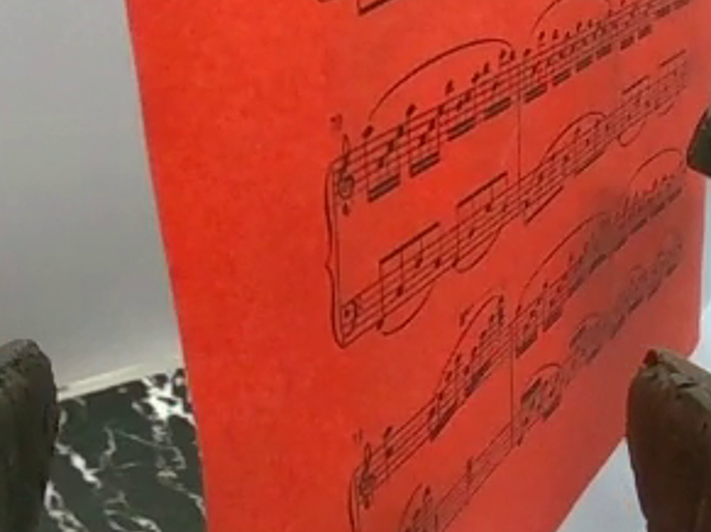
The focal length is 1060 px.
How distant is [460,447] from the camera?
0.174 metres

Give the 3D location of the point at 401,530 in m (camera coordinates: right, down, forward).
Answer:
(0.007, 0.040, 0.162)

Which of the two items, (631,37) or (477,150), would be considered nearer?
(477,150)

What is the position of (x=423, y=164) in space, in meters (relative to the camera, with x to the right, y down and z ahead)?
(0.010, -0.014, 0.149)

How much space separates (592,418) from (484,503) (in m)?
0.052

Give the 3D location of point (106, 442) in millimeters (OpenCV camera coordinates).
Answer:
(-191, 136, 816)

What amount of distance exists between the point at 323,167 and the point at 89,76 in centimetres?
61.7

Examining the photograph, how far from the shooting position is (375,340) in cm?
14.6

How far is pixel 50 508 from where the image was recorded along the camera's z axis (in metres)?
0.751

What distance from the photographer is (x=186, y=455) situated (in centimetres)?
83.3

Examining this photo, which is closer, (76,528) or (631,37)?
(631,37)

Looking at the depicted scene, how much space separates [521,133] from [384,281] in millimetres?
44

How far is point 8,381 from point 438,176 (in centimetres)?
6.5

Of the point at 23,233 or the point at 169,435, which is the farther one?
the point at 169,435

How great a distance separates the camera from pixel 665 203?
244 millimetres

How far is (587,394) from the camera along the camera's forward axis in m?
0.225

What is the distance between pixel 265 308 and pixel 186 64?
31 millimetres

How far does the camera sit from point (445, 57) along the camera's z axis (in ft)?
0.487

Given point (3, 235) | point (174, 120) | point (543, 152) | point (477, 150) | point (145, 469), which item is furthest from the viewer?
point (145, 469)

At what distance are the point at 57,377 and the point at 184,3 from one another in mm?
784

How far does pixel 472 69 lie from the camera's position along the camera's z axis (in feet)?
0.510

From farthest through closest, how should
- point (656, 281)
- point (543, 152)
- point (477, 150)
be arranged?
1. point (656, 281)
2. point (543, 152)
3. point (477, 150)

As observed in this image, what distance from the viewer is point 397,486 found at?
159mm
